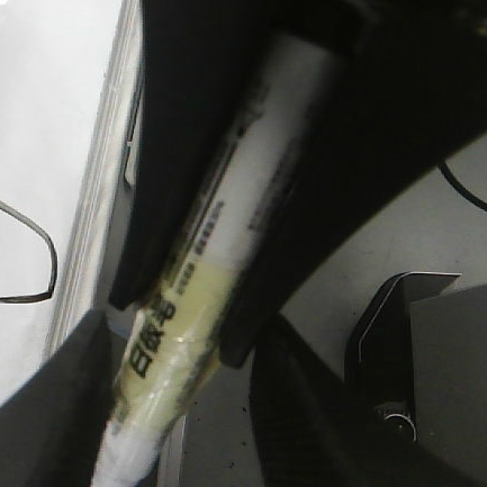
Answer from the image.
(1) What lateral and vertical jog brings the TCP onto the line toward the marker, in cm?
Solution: left by 0.3; up by 0.5
